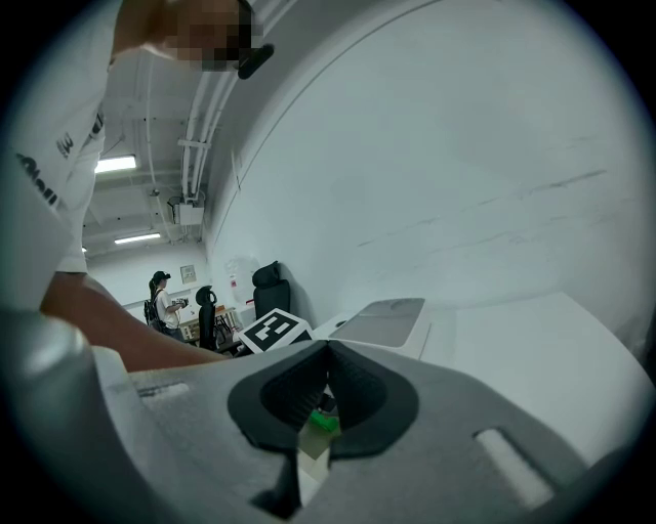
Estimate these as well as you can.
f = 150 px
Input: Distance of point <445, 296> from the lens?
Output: ~46 cm
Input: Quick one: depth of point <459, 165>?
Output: ~35 cm
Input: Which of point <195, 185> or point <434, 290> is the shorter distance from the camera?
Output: point <434, 290>
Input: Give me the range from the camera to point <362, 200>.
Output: ~62 cm
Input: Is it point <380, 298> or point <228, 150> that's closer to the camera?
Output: point <380, 298>
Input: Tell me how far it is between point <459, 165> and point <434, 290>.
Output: ~43 cm
